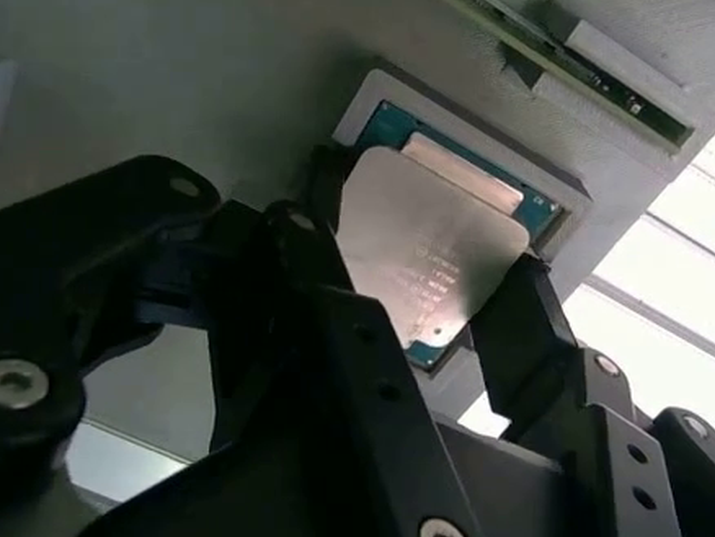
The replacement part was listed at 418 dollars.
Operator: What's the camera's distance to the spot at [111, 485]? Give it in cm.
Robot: 21.9 cm
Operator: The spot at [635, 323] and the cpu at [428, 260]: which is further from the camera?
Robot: the spot at [635, 323]
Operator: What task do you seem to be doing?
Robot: Picking up or placing a computer chip
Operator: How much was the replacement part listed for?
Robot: 418 dollars
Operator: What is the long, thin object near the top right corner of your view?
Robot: A narrow green circuit board
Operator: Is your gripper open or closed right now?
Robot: It is partly closed, with its fingers around a computer chip.
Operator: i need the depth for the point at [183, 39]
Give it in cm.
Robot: 13.9 cm
